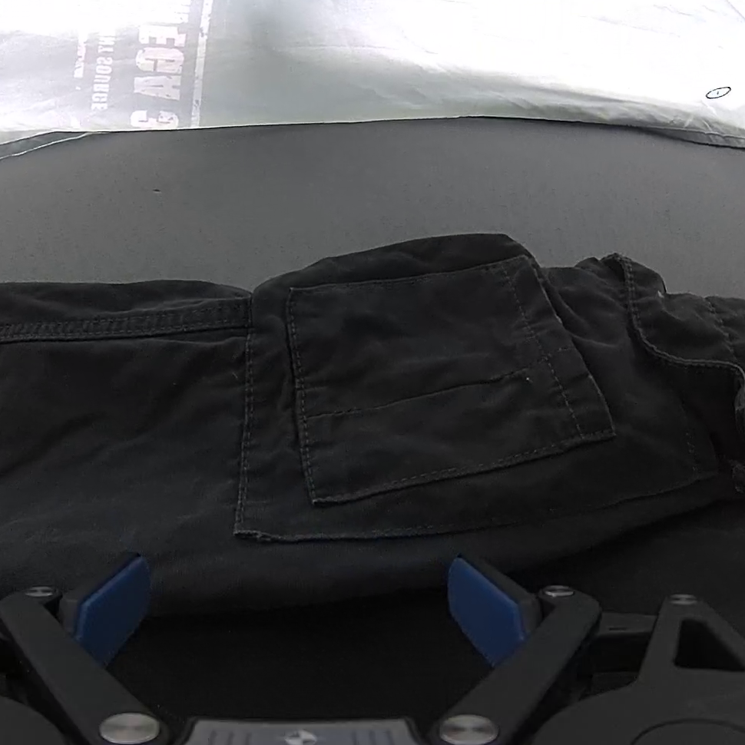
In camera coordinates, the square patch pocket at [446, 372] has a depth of 7.8 inches.
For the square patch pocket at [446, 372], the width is 4.1 inches.
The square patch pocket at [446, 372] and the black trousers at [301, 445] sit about 2.3 inches from each other.
